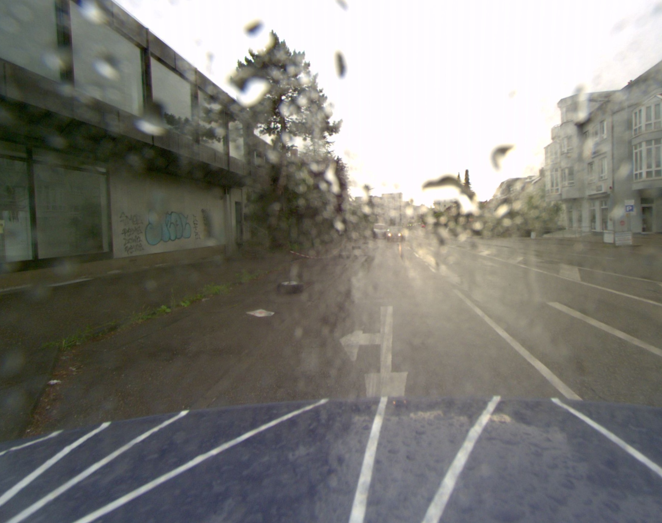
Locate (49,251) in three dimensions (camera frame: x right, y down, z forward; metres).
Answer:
(-8.11, -0.40, 11.40)

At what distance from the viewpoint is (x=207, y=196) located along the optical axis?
54.1 feet

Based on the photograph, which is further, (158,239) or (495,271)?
(158,239)

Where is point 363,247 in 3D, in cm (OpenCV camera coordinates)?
(279, -117, 2662)

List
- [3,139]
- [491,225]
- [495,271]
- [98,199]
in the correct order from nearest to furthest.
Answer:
1. [3,139]
2. [495,271]
3. [98,199]
4. [491,225]

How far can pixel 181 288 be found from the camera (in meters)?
9.49

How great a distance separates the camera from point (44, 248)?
1123 centimetres

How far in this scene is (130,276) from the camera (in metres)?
11.7

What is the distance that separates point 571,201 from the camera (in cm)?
2799

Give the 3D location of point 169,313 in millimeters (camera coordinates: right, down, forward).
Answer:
(-2919, 934, 6950)

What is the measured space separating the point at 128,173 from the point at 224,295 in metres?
6.40

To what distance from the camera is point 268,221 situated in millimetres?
23282

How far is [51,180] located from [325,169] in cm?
1948

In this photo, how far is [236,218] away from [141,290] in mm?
10096

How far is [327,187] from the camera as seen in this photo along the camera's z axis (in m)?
30.6

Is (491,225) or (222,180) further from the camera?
(491,225)

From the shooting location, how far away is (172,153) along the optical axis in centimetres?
1158

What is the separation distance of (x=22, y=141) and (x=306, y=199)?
50.5 feet

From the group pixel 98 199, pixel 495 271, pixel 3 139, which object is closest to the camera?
pixel 3 139

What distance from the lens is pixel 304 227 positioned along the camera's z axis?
90.3 feet

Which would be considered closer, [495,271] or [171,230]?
[495,271]

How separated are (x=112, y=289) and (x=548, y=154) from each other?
34.9 m

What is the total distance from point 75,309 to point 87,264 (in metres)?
3.65
